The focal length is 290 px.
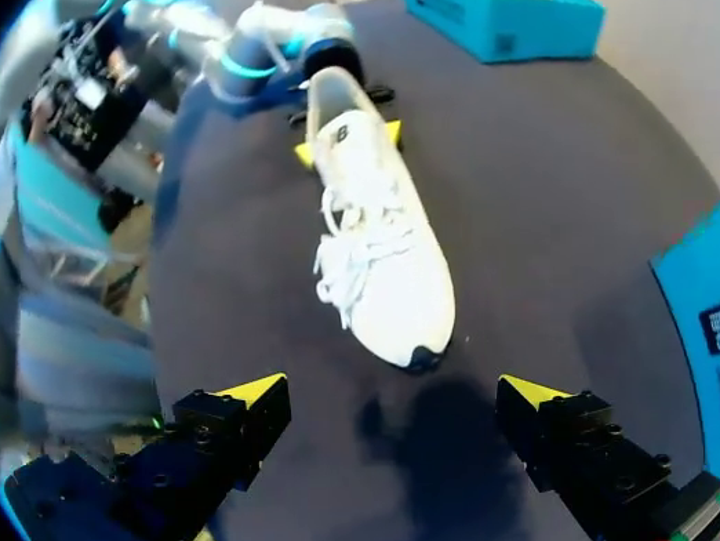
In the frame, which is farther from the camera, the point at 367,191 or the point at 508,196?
the point at 508,196

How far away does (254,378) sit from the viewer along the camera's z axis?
0.927ft

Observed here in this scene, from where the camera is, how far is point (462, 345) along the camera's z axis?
244 millimetres

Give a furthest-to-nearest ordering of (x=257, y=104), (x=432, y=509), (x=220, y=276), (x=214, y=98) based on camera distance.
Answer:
(x=214, y=98), (x=257, y=104), (x=220, y=276), (x=432, y=509)

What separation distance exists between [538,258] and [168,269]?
19.04 inches

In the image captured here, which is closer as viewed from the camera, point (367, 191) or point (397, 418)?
point (367, 191)

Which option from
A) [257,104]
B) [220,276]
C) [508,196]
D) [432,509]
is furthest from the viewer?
[257,104]

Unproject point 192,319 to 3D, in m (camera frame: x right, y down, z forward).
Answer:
(-0.220, 0.062, 0.330)

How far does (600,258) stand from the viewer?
0.230 m

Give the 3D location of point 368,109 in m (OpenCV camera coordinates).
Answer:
(0.005, -0.161, 0.260)

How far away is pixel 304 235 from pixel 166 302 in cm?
23.8

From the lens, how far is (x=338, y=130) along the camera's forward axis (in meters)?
0.222

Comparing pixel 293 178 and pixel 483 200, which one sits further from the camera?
pixel 293 178

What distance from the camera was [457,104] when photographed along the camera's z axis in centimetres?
34.5

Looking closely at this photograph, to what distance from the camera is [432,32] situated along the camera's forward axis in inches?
17.42

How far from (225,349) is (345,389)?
0.494 ft

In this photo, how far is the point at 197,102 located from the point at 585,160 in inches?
31.91

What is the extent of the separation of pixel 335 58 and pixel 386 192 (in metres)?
0.206

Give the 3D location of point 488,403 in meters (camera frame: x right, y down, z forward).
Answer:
(0.112, 0.119, 0.220)

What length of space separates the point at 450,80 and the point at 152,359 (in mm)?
611

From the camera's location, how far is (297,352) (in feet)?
0.922

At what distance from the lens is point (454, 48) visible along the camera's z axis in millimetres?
403

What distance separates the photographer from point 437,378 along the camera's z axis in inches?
9.46
